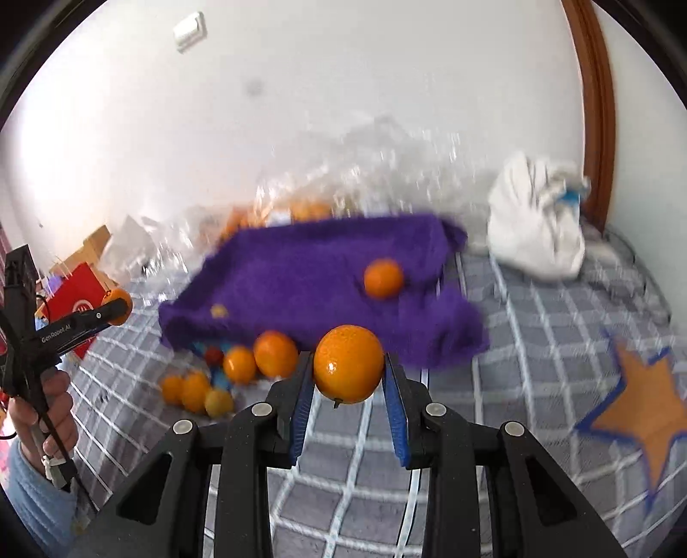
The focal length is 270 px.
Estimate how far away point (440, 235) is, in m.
0.295
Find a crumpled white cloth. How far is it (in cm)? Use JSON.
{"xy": [536, 231], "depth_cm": 22.3}
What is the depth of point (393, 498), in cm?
13.1
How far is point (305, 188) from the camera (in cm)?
46.4
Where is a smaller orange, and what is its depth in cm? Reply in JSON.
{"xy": [348, 365], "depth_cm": 10.2}
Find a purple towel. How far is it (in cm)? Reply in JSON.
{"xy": [308, 275], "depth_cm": 33.8}
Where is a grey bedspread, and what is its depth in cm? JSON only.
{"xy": [536, 326], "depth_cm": 20.4}
